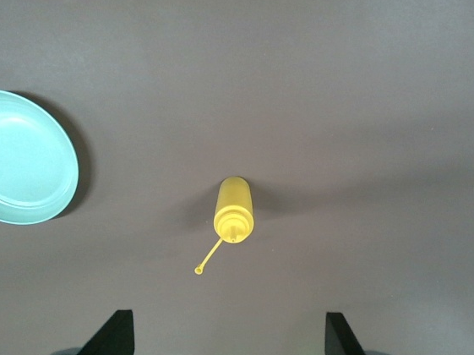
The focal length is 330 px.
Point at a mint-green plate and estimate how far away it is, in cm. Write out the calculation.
Pixel: (29, 160)
Endpoints: (29, 101), (29, 223)
Apparent size = 223 - 101 = 122 px
Physical size ≈ 18.6 cm
Distance = focal length · physical size / apparent size = 330 · 18.6 / 122 = 50.3 cm
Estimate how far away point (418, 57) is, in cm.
46.5
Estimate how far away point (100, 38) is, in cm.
44.4
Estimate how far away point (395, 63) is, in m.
0.466
